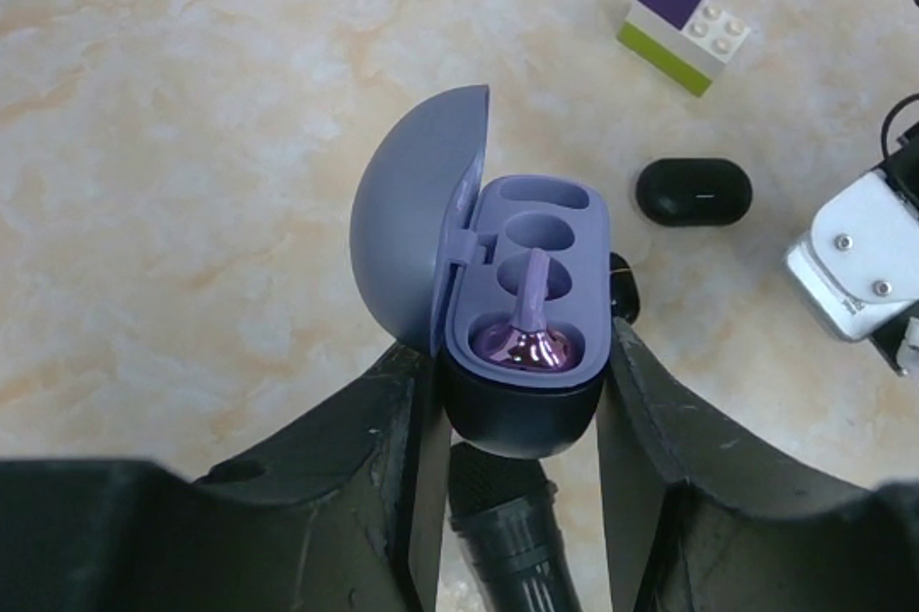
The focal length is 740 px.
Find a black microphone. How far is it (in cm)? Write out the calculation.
Position in the image: (501, 488)
Opposite edges: (467, 559), (560, 537)
Size in pixels = √((560 − 467)² + (559 − 537)²) = 96 px
True size ≈ 4.1 cm
Depth = focal length × true size ÷ size in pixels = 740 × 4.1 ÷ 96 = 31.6 cm
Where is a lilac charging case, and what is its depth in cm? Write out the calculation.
Position in the image: (446, 237)
Opposite edges: (393, 127), (595, 405)
Size in pixels = √((595 − 393)² + (405 − 127)²) = 344 px
True size ≈ 5.8 cm
Depth = focal length × true size ÷ size in pixels = 740 × 5.8 ÷ 344 = 12.5 cm
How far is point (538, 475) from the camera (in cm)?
32.7
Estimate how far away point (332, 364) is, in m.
0.362
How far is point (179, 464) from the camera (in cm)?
33.6
